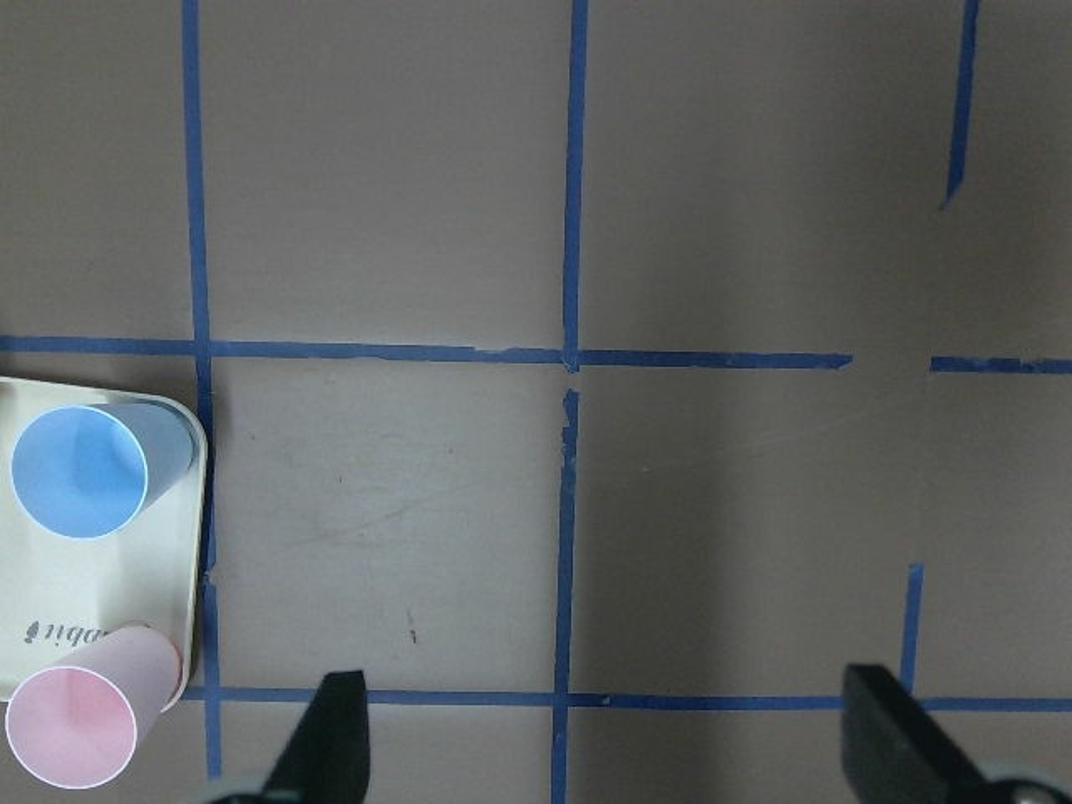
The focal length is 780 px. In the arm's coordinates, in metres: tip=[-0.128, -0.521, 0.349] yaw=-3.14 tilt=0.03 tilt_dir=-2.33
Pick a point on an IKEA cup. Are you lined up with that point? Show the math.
IKEA cup: at (91, 464)
Spot straight below the gripper: (552, 442)
Gap right in the picture ≈ -0.290 m
Gap up in the picture ≈ -0.004 m
Picture right, in the arm's axes = (cos(yaw), sin(yaw)) = (cos(-3.14), sin(-3.14)) = (-1.000, -0.002)
Picture up, in the arm's axes = (-sin(yaw), cos(yaw)) = (0.002, -1.000)
Move = gap right * picture right + gap up * picture up = -0.290 * (-1.000, -0.002) + (-0.004) * (0.002, -1.000) = (0.290, 0.005) m
New position = tip + move = (-0.128, -0.521) + (0.290, 0.005) = (0.162, -0.516) m
Length of the move = sqrt(0.290^2 + 0.005^2) = 0.290 m
Lined up (within 0.02 m)? 0.290 >= 0.02, so no
